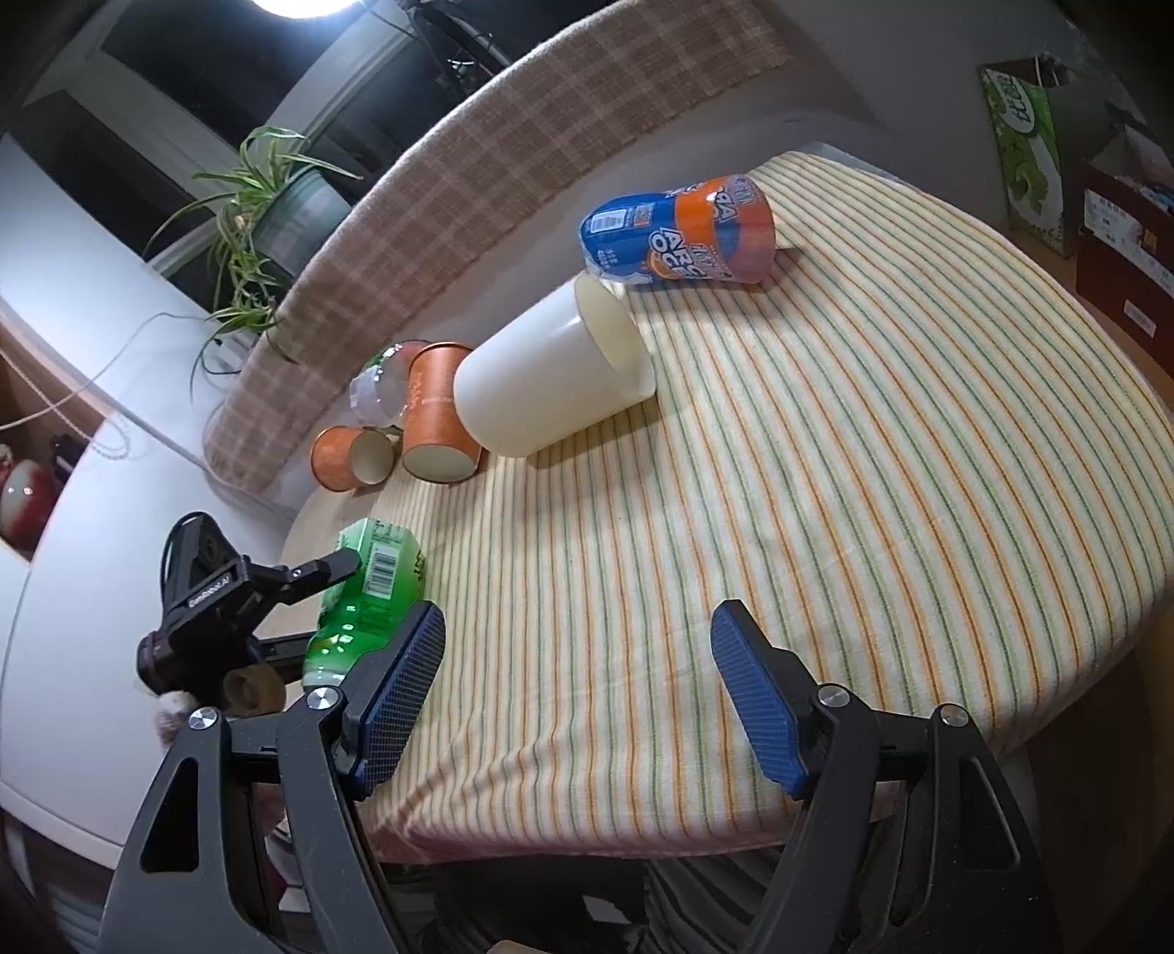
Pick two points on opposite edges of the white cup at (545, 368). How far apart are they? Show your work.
Physical span ~ 6.7 cm
Edges: (519, 316), (577, 430)
Span in pixels = sqrt((577 - 519)**2 + (430 - 316)**2) = 128 px
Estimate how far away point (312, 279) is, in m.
0.383
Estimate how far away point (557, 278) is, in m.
0.426
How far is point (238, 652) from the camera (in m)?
0.210
